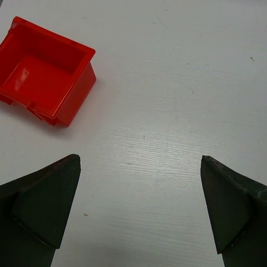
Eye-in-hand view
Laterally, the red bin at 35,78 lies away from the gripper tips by 7.8 inches left.
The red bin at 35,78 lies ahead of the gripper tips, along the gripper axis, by 9.6 inches.
